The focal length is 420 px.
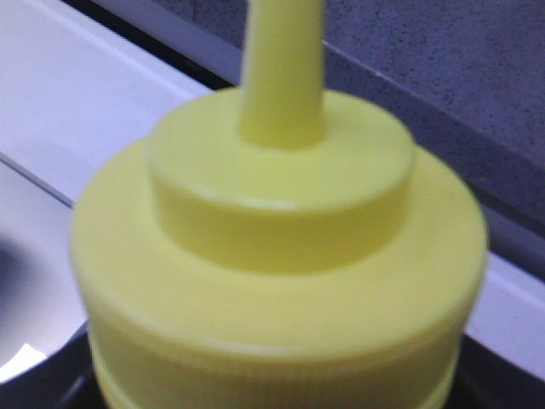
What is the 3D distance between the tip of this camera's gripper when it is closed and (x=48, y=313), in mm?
138

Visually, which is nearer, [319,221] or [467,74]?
[319,221]

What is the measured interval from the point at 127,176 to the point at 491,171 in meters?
0.252

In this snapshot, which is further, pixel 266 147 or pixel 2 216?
pixel 2 216

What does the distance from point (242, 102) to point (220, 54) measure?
0.286 m

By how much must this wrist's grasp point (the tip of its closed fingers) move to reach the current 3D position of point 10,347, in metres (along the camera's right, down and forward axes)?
(-0.120, 0.037, 0.072)

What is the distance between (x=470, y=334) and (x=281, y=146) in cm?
27.6

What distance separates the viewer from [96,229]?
0.202 feet

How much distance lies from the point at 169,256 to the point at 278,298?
0.016m

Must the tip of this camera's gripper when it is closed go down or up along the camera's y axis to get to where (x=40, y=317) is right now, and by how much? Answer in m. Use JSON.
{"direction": "down", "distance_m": 0.026}

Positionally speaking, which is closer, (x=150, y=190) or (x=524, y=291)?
(x=150, y=190)

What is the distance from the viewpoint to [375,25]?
284 millimetres

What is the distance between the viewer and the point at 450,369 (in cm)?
6.5

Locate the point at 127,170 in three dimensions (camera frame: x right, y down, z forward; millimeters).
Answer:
(-25, -4, 70)

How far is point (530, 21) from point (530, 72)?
68 millimetres

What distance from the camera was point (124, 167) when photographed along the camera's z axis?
71mm

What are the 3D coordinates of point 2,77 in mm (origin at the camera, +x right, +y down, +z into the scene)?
(-203, -88, 312)

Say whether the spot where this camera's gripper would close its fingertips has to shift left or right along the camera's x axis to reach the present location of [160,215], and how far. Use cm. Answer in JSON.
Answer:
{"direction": "left", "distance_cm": 1.7}

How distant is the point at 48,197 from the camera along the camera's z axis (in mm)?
230

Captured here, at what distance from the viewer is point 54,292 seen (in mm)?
205

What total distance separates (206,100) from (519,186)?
24.6 cm

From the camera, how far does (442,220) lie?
0.209 feet

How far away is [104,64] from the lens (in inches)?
13.34

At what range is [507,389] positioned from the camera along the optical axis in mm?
63

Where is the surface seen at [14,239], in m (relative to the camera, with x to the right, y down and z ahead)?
(-0.133, 0.023, 0.214)

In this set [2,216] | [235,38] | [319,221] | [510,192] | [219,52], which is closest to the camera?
[319,221]

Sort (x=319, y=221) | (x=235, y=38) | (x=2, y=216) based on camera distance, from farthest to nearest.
(x=235, y=38) > (x=2, y=216) > (x=319, y=221)
